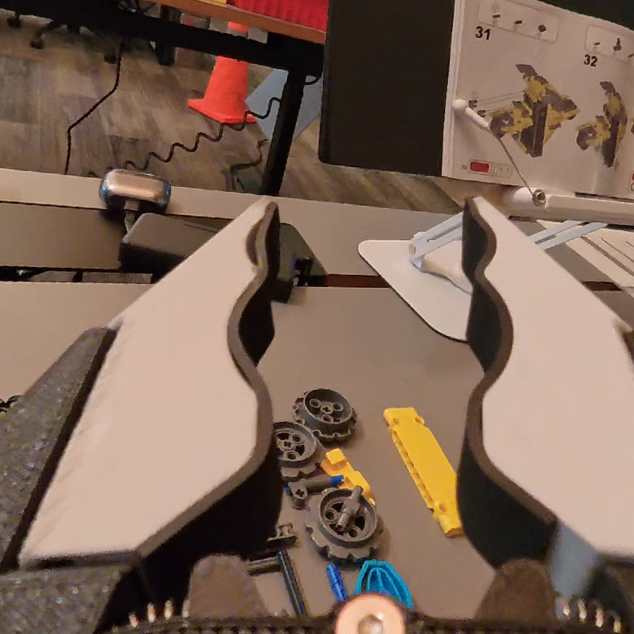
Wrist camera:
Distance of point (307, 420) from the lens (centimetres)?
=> 34.7
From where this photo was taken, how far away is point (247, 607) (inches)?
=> 2.4
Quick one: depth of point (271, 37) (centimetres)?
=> 168.0
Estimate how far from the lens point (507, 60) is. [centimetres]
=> 36.8
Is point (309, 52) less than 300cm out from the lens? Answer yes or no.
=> yes
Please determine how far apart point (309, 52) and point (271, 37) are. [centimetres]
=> 11.9
